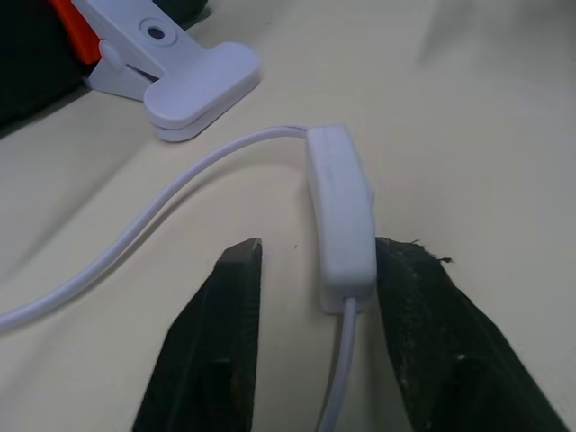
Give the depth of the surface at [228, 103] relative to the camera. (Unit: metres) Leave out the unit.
0.183
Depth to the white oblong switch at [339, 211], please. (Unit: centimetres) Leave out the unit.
9.5
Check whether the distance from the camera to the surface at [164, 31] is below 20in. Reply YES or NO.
YES.
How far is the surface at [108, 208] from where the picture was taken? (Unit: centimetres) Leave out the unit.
14.7
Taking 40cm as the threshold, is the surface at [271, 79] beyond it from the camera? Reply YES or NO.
NO.
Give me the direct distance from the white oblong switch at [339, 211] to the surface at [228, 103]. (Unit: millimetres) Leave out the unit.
114
